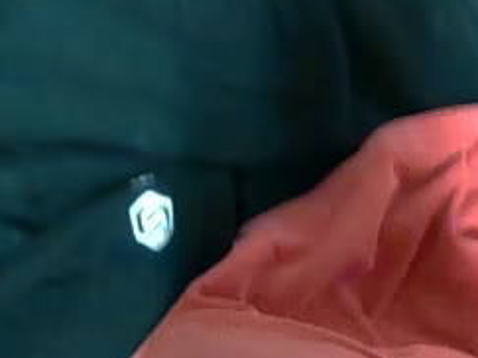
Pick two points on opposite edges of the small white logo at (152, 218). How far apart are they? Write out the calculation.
True span ~ 2.1 cm
Endpoints: (152, 191), (152, 248)
Apparent span = 248 - 191 = 57 px
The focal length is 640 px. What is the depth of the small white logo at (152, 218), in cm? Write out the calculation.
Distance from the camera = focal length * true span / apparent span = 640 * 2.1 / 57 = 23.6 cm
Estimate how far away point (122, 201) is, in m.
0.234
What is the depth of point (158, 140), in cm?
26.4
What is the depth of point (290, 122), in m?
0.280
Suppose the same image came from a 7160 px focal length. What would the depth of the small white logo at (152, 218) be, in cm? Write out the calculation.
Distance from the camera = focal length * true span / apparent span = 7160 * 2.1 / 57 = 263.8 cm
